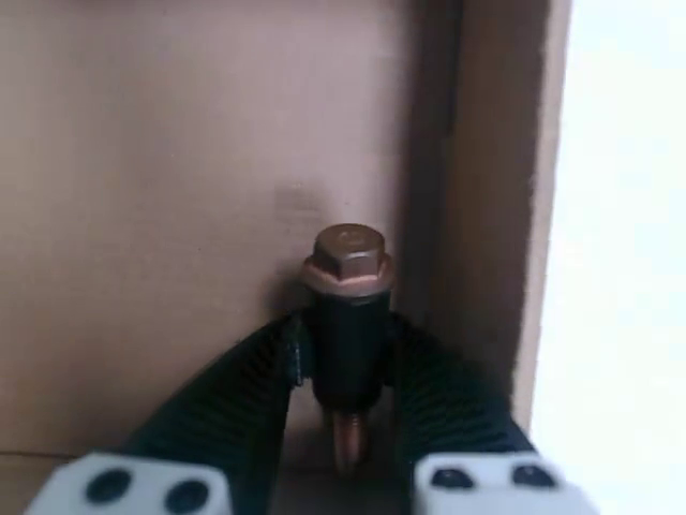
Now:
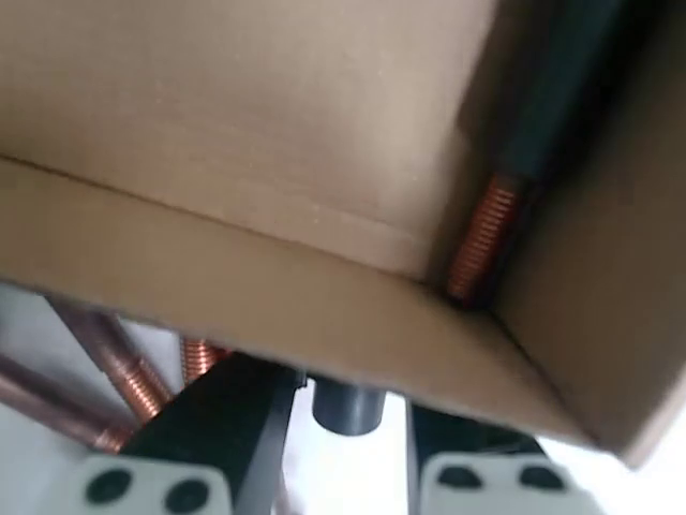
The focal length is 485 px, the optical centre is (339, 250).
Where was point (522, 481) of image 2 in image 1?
on the gripper
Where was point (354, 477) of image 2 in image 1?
out of view
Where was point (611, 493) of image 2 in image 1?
out of view
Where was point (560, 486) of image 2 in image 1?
on the gripper
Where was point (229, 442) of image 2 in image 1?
on the gripper
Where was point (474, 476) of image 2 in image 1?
on the gripper
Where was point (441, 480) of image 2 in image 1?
on the gripper
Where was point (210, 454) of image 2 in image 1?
on the gripper
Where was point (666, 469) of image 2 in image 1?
out of view
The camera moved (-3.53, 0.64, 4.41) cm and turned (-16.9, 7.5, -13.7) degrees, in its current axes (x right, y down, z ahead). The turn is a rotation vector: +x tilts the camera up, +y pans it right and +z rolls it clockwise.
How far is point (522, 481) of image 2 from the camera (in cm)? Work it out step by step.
Match in image 1: it moves with the camera, so can't triangulate
Estimated depth ≈ 7.4 cm
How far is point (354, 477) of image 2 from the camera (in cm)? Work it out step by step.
Match in image 1: out of view, so can't triangulate
Estimated depth ≈ 14.4 cm
